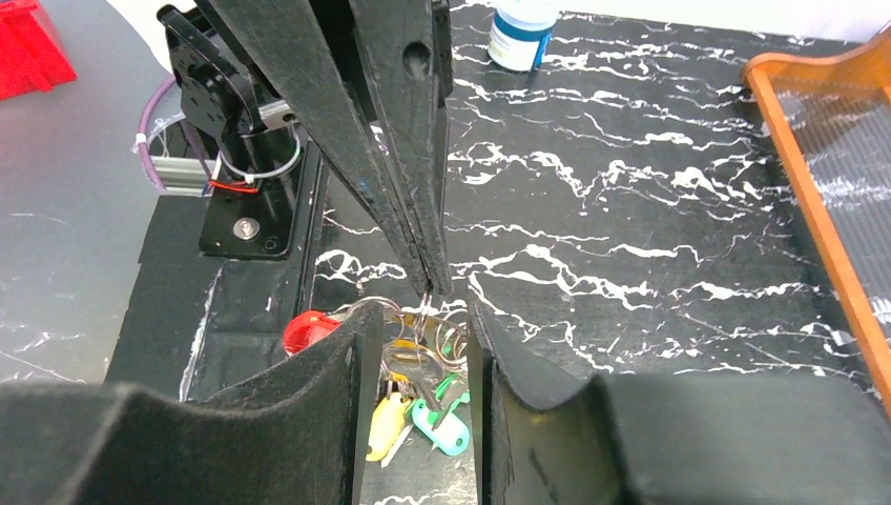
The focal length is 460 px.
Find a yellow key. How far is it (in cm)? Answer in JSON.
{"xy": [388, 418], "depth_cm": 30.0}
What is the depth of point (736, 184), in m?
0.457
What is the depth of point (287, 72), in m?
0.116
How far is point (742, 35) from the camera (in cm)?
58.3
